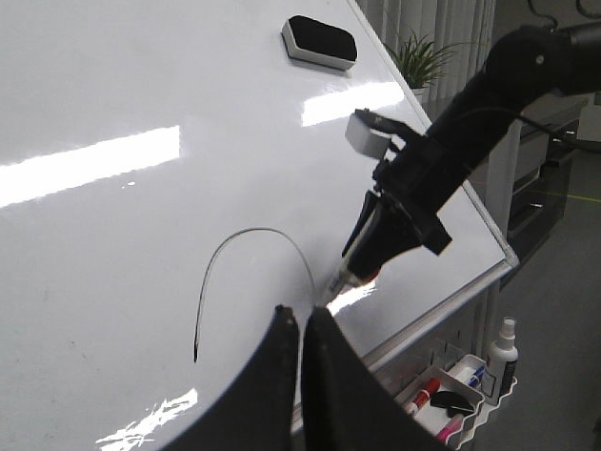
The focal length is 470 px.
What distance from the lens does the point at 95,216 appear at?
0.403 metres

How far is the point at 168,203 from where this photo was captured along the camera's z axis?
1.458 ft

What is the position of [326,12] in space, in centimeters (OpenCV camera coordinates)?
(4.0, -33.1, 72.4)

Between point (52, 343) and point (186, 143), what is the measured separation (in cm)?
22.6

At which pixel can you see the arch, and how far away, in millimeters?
(256,229), 487 millimeters

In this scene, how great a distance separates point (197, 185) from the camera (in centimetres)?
46.9

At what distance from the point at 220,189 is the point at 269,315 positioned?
0.137 metres

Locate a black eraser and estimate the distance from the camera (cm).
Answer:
(320, 40), 64.6 cm

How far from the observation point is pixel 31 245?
36.8cm

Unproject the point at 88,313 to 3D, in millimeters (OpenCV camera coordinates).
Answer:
(-164, 68, 370)

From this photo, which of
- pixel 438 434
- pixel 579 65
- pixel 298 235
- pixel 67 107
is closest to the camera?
pixel 579 65

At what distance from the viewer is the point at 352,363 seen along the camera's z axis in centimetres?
8.7

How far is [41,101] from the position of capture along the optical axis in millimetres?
420

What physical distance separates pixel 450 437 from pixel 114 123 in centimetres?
53.2

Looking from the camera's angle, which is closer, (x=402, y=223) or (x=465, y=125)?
(x=465, y=125)

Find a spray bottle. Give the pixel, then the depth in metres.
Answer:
(501, 355), 0.688 metres

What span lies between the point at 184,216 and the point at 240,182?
7.9cm

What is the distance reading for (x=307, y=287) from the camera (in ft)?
1.612

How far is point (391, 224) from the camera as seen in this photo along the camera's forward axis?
0.437 metres

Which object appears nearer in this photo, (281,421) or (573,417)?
(281,421)
